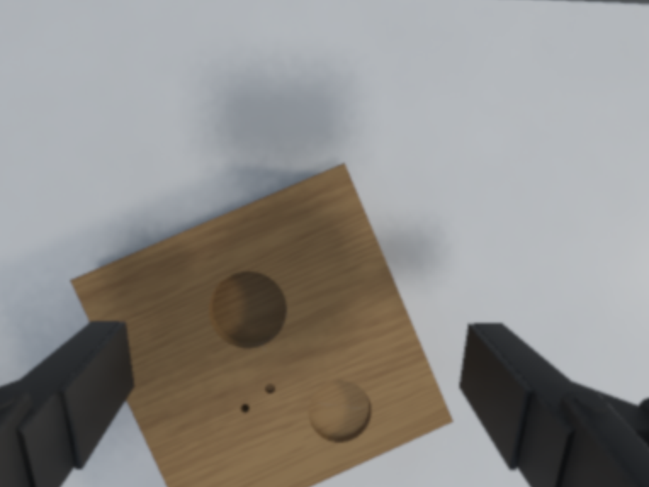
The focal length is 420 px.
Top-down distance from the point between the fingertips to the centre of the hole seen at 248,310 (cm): 2
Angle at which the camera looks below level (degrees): 84
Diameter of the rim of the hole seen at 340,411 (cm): 3
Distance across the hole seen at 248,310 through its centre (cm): 3
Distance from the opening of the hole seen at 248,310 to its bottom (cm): 1
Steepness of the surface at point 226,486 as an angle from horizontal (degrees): 0
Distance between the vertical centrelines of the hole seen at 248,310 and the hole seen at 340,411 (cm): 6
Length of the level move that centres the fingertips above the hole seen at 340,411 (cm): 5
